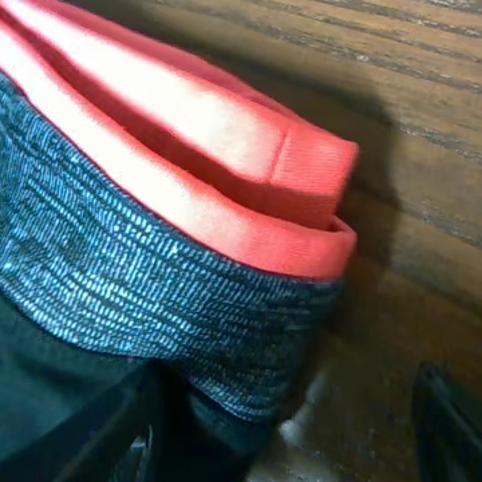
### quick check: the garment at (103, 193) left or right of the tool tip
Left

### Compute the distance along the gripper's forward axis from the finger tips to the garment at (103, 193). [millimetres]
16mm

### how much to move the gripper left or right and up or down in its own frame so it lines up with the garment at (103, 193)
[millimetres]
Left 40mm, up 42mm

